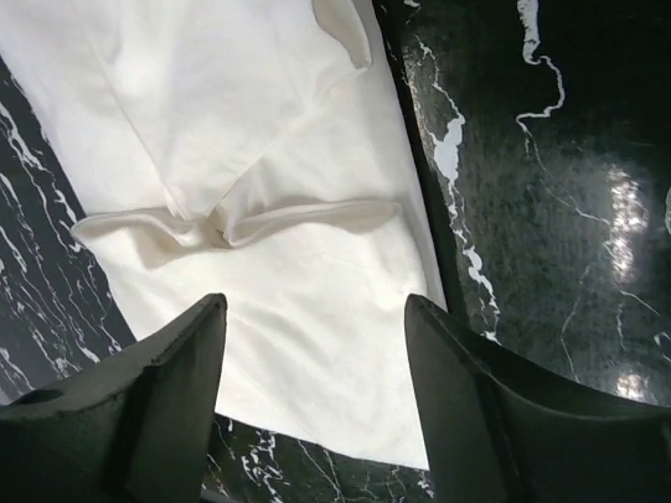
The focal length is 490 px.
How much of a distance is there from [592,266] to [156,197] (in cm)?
23.3

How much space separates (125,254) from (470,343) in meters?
0.257

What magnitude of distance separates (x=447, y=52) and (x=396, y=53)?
0.068 feet

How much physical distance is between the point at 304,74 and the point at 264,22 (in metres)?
0.028

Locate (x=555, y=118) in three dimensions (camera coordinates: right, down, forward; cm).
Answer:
(8.1, -4.9, 18.1)

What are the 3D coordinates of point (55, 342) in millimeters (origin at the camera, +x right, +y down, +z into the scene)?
(-305, 99, 516)

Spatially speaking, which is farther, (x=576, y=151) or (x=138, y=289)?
(x=138, y=289)

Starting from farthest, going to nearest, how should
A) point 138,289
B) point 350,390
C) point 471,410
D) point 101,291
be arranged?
point 101,291 > point 138,289 > point 350,390 > point 471,410

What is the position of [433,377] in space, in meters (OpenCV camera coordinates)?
(0.023, 0.030, 0.116)

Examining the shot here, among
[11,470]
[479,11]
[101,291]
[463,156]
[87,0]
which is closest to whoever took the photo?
[11,470]

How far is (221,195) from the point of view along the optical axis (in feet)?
0.867

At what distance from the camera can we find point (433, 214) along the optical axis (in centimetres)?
22.5

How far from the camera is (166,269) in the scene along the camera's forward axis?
30.3cm

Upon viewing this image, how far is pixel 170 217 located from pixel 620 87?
23.3 centimetres

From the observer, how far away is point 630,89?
0.543 feet

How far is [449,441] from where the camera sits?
0.104 metres

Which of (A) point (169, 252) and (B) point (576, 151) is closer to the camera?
(B) point (576, 151)

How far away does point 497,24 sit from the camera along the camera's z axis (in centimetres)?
17.3

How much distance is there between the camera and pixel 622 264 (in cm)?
19.7

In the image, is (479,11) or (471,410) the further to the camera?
(479,11)

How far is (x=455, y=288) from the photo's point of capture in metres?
0.240

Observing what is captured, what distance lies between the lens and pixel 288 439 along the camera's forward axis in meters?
0.389

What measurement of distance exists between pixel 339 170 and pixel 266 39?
66mm
